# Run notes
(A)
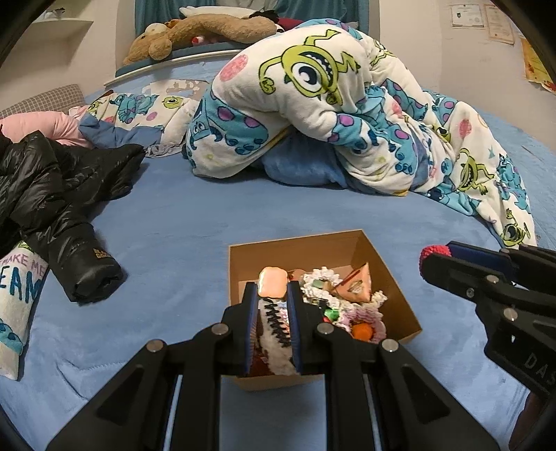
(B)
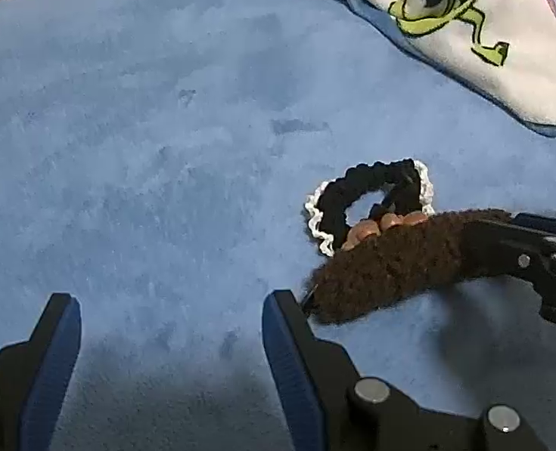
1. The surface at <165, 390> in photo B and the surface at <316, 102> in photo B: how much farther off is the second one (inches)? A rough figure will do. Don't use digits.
Five inches.
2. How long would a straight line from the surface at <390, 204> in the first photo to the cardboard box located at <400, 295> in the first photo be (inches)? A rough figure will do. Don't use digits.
Fourteen inches.
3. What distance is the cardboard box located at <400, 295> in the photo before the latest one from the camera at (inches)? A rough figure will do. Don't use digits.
Eight inches.
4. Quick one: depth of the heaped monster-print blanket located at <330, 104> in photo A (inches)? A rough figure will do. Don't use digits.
Sixteen inches.
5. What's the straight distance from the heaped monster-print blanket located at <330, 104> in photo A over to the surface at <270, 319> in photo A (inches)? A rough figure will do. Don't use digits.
Eighteen inches.
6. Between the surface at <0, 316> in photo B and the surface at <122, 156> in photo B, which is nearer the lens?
The surface at <0, 316> in photo B.
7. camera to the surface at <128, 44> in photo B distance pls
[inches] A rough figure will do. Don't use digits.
Thirteen inches.
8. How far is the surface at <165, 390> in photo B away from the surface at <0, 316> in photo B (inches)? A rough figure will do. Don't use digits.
Three inches.
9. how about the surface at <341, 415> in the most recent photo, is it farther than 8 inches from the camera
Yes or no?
No.
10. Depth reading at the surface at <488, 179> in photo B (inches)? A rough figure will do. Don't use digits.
Eleven inches.
